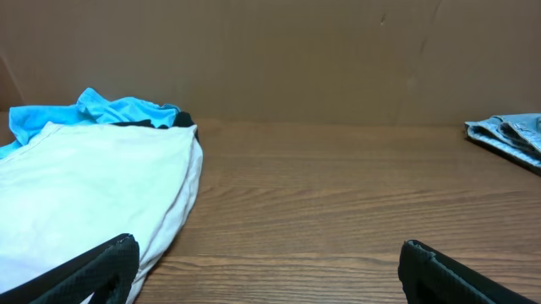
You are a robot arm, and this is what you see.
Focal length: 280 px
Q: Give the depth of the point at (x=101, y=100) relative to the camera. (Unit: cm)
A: ~54.8 cm
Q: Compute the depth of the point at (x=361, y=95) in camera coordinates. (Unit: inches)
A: ~23.7 in
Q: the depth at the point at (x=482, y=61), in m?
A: ~0.578 m
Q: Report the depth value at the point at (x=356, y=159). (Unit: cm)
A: ~49.8 cm
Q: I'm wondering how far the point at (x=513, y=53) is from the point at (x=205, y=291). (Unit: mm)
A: ~740 mm
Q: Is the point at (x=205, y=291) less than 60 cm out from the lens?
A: yes
